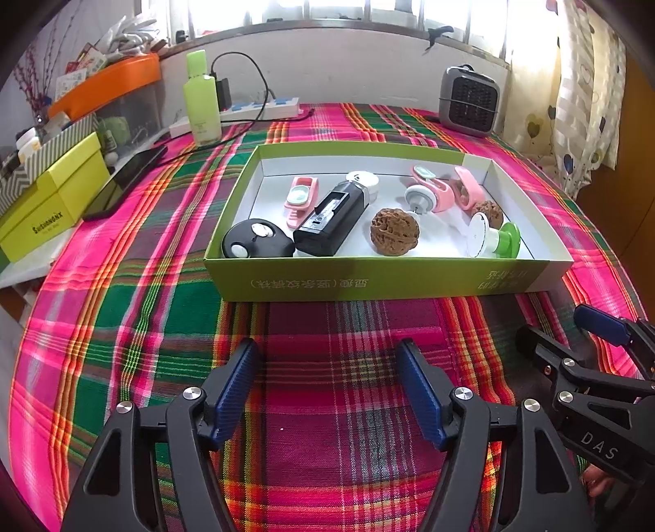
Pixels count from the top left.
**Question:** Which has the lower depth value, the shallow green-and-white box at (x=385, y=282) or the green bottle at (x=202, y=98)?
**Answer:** The shallow green-and-white box.

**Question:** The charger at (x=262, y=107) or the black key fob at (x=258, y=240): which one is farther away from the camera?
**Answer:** The charger.

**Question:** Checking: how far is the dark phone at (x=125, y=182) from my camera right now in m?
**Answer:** About 0.236m.

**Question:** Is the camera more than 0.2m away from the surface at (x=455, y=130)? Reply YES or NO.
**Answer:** YES.

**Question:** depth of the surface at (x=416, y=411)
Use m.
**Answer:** About 0.085m.

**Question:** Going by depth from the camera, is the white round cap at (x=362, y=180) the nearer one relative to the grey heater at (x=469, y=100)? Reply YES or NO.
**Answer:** YES.

